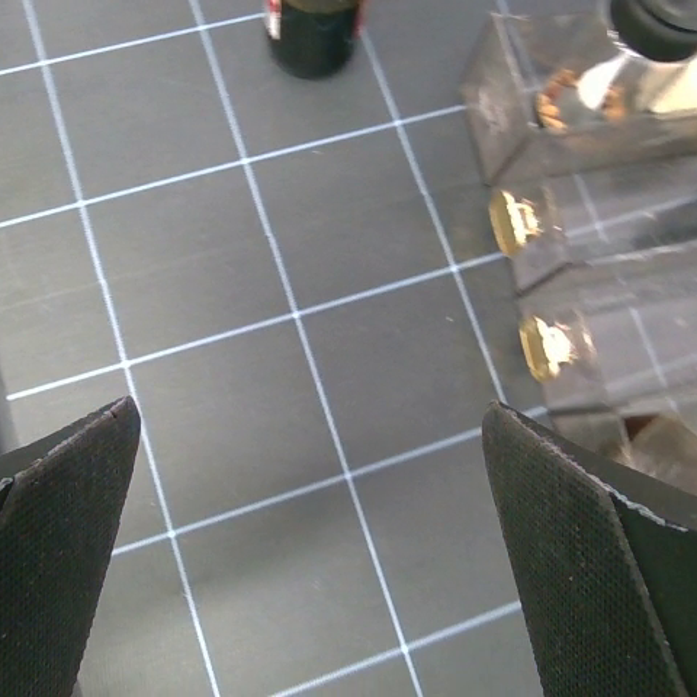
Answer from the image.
distance from fingertips to the black-capped brown bottle seen at column 311, row 32?
A: 28.9cm B: 20.0cm
Answer: A: 28.9cm
